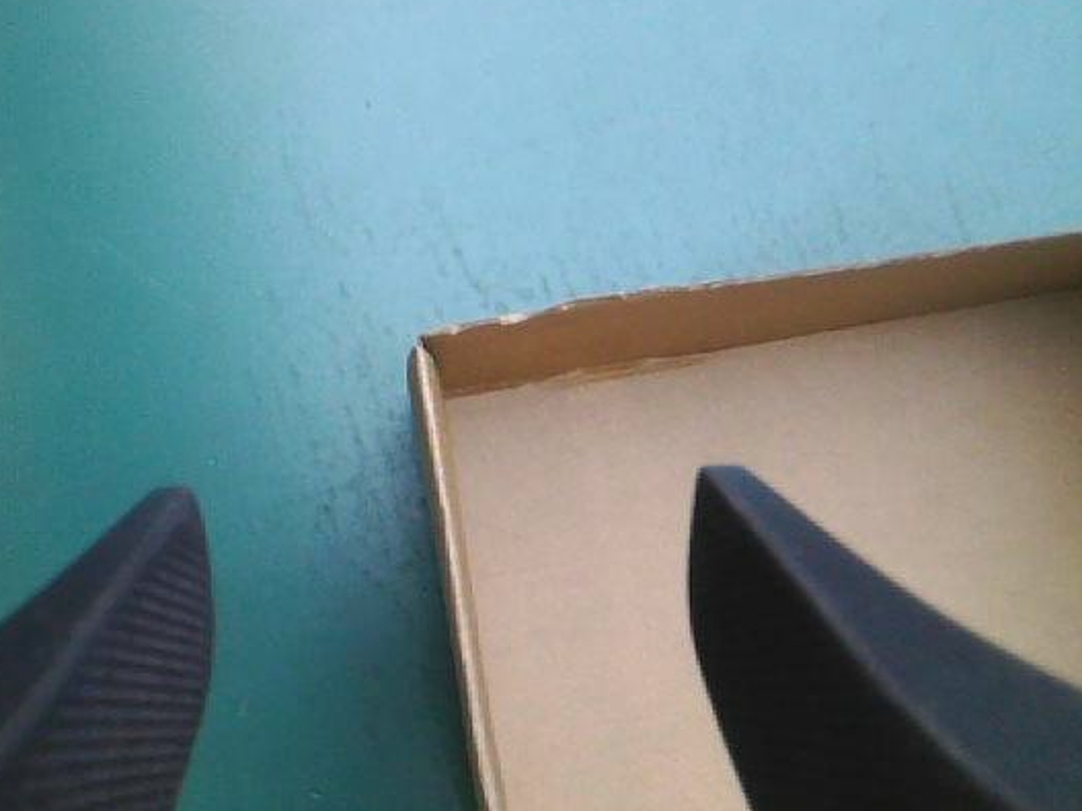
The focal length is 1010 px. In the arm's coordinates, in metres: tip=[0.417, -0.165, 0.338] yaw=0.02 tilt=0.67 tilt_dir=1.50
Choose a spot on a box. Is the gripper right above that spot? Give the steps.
Box: at (775, 456)
Going straight down, the gripper lands at: (397, 584)
Gap right in the picture ≈ 0.140 m
Gap up in the picture ≈ 0.042 m
Picture right, in the arm's axes = (cos(yaw), sin(yaw)) = (cos(0.02), sin(0.02)) = (1.000, 0.020)
Picture up, in the arm's axes = (-sin(yaw), cos(yaw)) = (-0.020, 1.000)
Move = gap right × picture right + gap up × picture up = 0.140 × (1.000, 0.020) + 0.042 × (-0.020, 1.000) = (0.139, 0.045) m
Goal = tip + move = (0.417, -0.165) + (0.139, 0.045) = (0.556, -0.120) m
Length of the move = √(0.139² + 0.045²) = 0.146 m
Lined up (within 0.02 m)? 0.146 ≥ 0.02, so no
